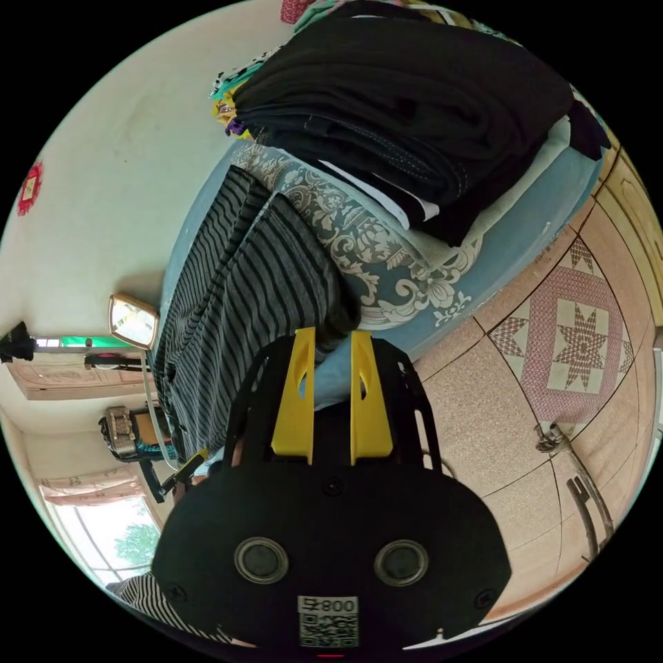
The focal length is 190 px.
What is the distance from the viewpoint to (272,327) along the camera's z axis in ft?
0.934

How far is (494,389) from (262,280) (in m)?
0.843

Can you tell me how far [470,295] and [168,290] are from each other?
3.770ft

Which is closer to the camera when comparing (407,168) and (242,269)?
(407,168)

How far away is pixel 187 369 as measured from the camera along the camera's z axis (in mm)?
496

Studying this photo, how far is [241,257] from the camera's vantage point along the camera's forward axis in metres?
0.329

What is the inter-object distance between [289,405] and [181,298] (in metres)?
0.744

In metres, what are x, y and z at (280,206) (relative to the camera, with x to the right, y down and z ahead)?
(-0.091, -0.216, 0.273)

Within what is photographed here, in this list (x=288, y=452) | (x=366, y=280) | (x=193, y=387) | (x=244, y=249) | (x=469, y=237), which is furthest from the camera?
(x=193, y=387)

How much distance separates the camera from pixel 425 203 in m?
0.126

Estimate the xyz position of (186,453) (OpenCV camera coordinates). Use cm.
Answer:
(-61.8, 48.2, 57.3)

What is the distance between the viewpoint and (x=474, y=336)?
62.8 centimetres

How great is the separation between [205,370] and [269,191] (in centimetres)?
45.1

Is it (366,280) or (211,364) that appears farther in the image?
(211,364)

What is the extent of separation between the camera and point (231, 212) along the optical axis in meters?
0.385

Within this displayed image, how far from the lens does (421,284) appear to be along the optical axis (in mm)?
195

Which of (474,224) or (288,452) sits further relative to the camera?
(474,224)

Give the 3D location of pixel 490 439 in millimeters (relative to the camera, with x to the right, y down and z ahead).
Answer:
(642, 422, 575)

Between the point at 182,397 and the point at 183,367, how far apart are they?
13.0cm

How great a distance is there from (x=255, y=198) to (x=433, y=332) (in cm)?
41.7

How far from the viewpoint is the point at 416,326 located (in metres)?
0.230

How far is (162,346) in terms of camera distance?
68.7cm

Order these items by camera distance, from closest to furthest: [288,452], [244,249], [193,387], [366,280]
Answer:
1. [288,452]
2. [366,280]
3. [244,249]
4. [193,387]
